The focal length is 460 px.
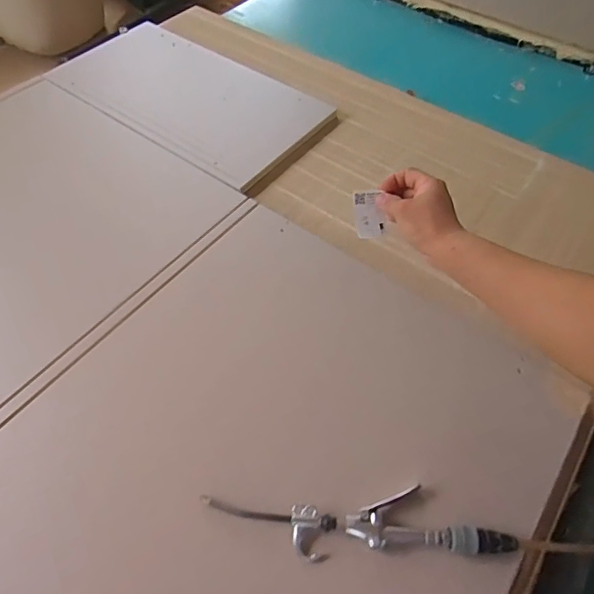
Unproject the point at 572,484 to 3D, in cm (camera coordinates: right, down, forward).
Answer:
(33.8, 23.0, 56.5)

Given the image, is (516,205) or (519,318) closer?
(519,318)

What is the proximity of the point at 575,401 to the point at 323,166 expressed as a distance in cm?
58.2

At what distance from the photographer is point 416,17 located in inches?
54.39

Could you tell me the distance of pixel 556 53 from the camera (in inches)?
48.69

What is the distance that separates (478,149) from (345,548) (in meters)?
0.795

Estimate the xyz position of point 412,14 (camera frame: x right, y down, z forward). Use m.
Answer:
(0.345, -0.843, 1.386)

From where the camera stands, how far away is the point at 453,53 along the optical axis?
4.423 ft

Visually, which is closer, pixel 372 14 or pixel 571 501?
pixel 571 501

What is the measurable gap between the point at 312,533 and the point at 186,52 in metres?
1.042

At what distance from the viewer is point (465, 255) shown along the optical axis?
0.472m

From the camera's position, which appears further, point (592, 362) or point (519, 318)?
point (519, 318)

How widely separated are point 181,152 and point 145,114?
146mm

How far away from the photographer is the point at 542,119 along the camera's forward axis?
1.156 meters

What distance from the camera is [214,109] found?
961 mm

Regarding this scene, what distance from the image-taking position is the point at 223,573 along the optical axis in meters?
0.513

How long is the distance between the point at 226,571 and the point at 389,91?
978mm

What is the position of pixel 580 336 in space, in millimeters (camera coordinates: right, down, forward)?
(241, 33, 392)

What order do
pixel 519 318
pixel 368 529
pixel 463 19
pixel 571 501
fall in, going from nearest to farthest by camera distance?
pixel 519 318, pixel 368 529, pixel 571 501, pixel 463 19

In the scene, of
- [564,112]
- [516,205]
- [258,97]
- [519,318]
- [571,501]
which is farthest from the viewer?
[564,112]

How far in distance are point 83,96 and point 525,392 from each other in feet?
3.305

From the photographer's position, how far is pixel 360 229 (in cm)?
56.4

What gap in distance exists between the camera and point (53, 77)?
101.8cm
